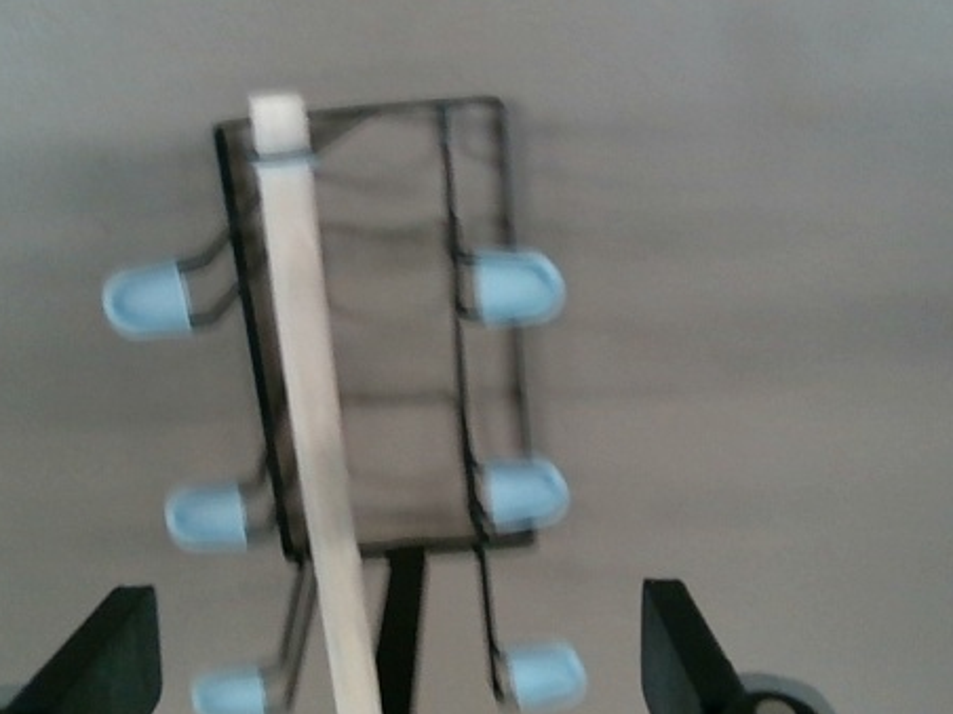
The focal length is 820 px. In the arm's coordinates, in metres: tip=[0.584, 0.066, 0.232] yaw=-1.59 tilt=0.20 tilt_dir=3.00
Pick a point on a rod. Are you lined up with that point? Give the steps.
Rod: pixel (317, 449)
Spot straight below the gripper: (445, 279)
Offset right in the picture: about -0.027 m
Offset up in the picture: about 0.003 m
Picture right, in the arm's axes = (cos(yaw), sin(yaw)) = (cos(-1.59), sin(-1.59)) = (-0.019, -1.000)
Picture up, in the arm's axes = (-sin(yaw), cos(yaw)) = (1.000, -0.019)
Move = offset right * picture right + offset up * picture up = -0.027 * (-0.019, -1.000) + 0.003 * (1.000, -0.019) = (0.004, 0.027) m
New position = tip + move = (0.584, 0.066) + (0.004, 0.027) = (0.588, 0.093) m
Length of the move = sqrt(0.004^2 + 0.027^2) = 0.027 m
Lined up (within 0.02 m)? 0.027 >= 0.02, so no
